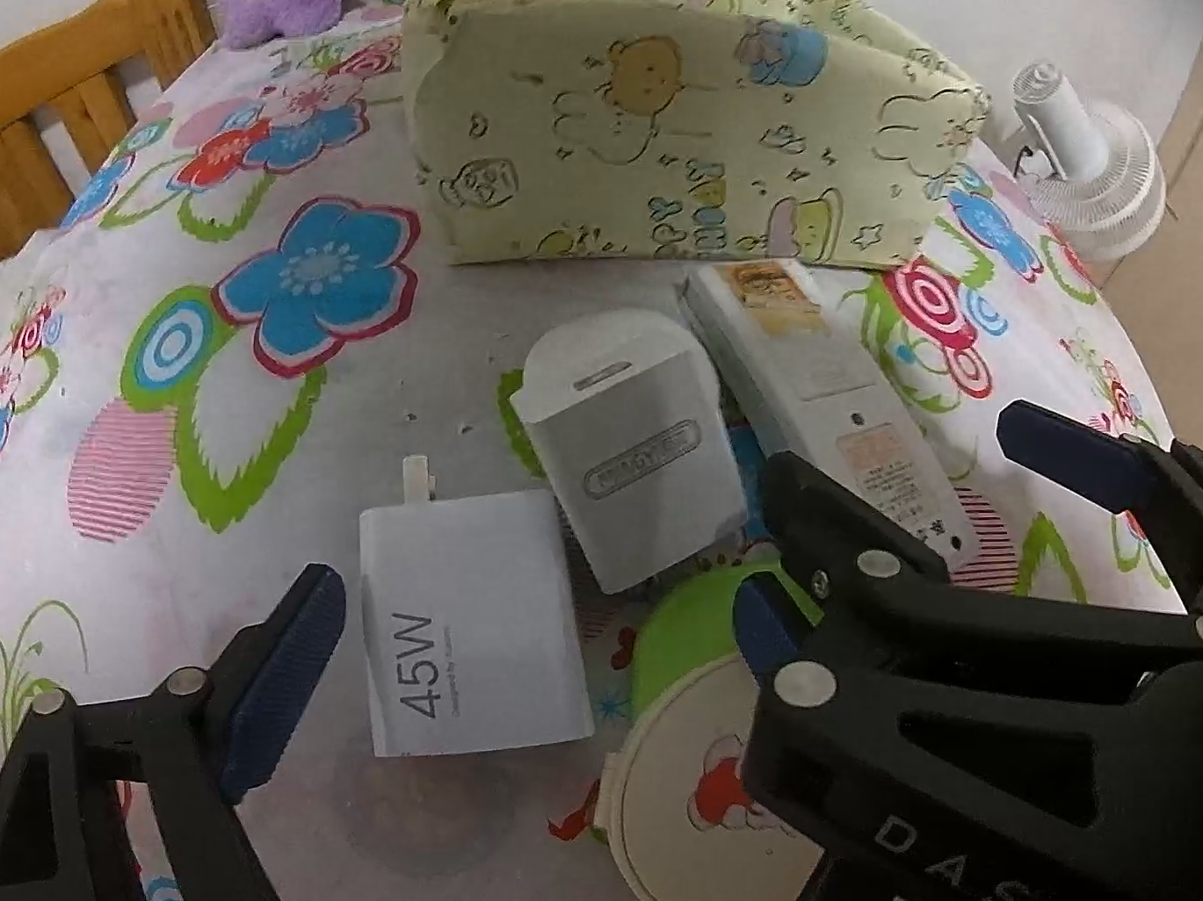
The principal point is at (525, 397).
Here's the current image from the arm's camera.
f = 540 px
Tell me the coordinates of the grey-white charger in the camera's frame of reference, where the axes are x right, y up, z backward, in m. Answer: 0.019, -0.006, -0.106
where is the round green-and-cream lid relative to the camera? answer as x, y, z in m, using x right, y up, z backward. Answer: 0.036, -0.076, -0.094
